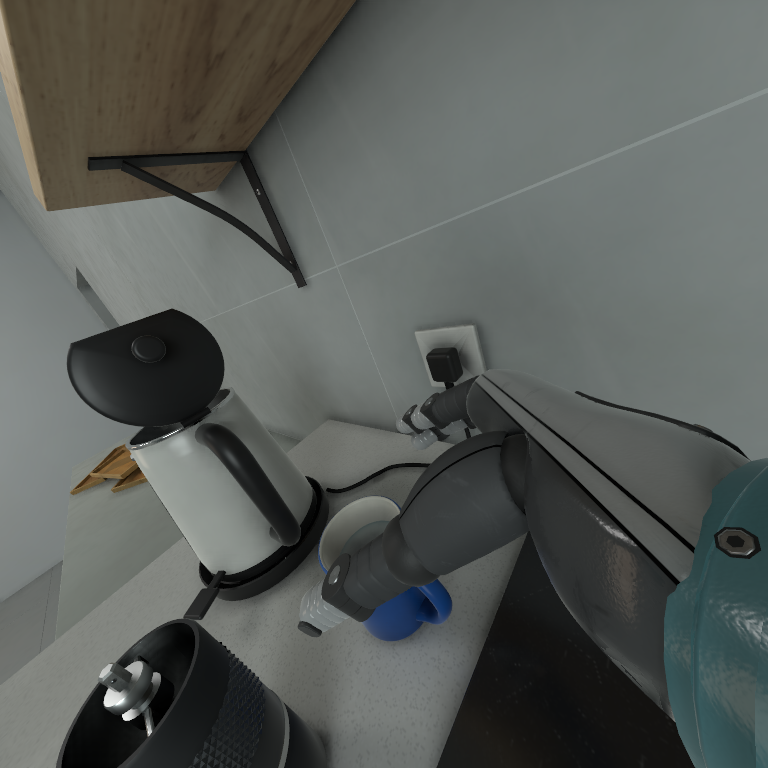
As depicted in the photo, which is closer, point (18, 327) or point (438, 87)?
point (438, 87)

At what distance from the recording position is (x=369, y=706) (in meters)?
0.23

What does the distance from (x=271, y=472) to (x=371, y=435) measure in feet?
0.77

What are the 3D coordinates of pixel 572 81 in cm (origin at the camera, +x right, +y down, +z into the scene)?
(12.5, -20.0, 19.5)

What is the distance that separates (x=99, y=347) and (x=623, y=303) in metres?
0.44

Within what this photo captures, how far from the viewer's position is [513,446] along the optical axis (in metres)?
0.08

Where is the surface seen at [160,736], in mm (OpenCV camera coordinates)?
(-94, 148, 124)

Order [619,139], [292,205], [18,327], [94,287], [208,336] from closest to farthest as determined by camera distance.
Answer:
[619,139] < [208,336] < [292,205] < [94,287] < [18,327]

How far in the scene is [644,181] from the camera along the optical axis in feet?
0.65

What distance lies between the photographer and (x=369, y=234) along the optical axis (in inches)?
14.00

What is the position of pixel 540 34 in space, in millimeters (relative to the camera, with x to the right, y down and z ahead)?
(102, -229, 193)

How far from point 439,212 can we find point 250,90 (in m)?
0.23

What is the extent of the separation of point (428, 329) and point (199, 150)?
1.172ft

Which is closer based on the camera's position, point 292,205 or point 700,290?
point 700,290

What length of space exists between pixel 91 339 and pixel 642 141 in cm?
43.8

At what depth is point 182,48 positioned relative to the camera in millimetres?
222

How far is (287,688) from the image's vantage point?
10.01 inches

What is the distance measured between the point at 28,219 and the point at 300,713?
3.14m

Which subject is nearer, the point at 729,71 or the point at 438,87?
the point at 729,71

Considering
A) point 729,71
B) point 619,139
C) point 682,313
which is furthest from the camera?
point 682,313

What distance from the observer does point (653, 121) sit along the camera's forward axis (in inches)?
7.20

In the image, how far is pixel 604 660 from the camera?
192 millimetres

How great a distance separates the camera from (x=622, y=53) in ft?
0.58
